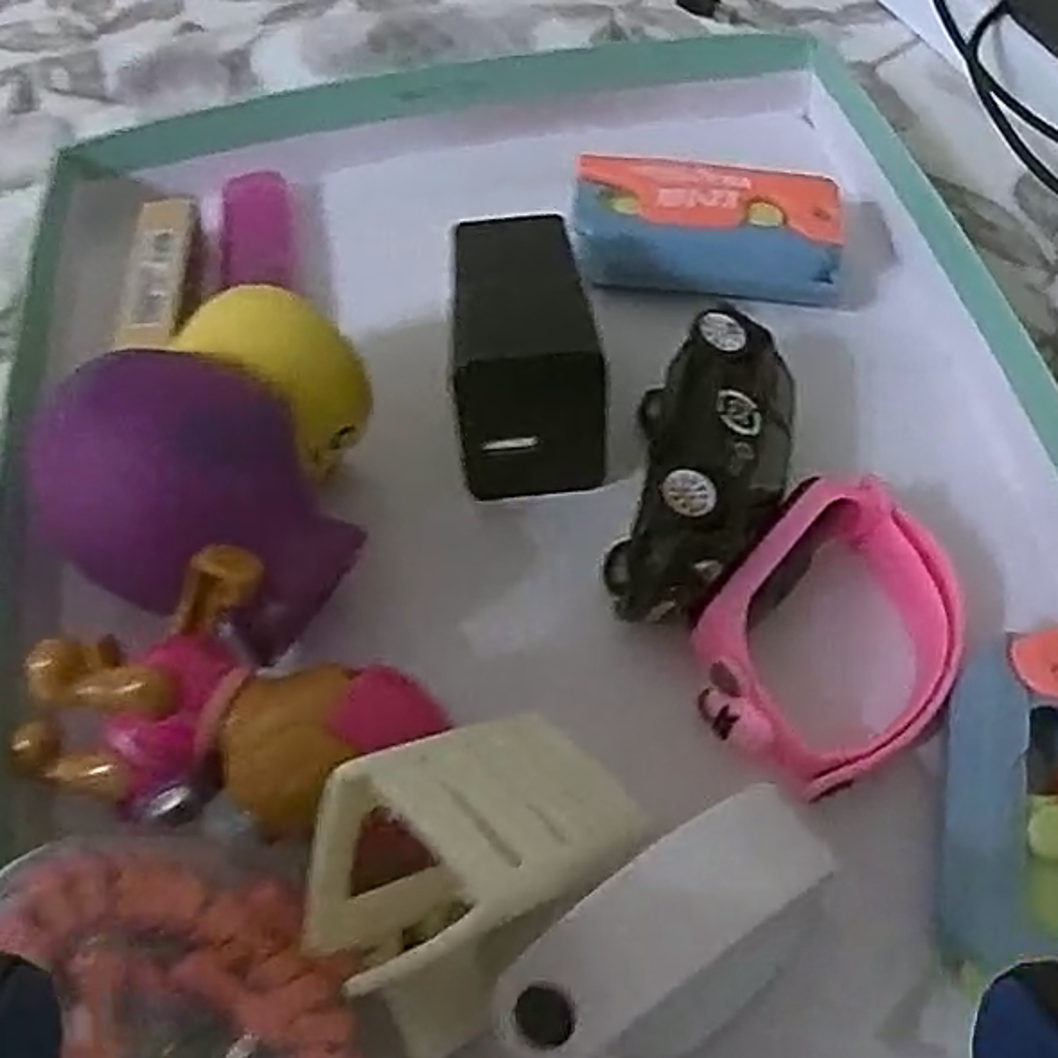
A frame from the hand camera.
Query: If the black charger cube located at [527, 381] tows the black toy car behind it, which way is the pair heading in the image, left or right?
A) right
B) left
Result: B) left
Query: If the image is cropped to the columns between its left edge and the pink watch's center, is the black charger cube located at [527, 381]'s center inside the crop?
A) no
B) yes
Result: B) yes
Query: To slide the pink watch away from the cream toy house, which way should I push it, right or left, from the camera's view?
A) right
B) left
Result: A) right
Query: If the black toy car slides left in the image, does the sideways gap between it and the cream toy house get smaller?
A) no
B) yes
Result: B) yes
